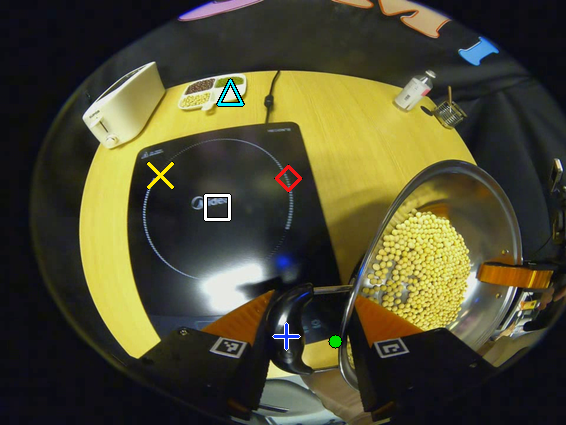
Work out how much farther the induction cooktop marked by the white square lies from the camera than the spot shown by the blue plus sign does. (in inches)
About 4.7 inches further away.
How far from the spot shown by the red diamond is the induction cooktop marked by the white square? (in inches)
approx 3.8 inches
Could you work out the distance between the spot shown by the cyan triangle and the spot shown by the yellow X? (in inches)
About 10.5 inches apart.
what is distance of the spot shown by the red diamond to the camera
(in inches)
That's 9.1 inches.
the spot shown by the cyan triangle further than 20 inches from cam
nope
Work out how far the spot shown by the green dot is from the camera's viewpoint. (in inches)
7.7 inches.
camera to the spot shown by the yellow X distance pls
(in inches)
Somewhere near 8.7 inches.
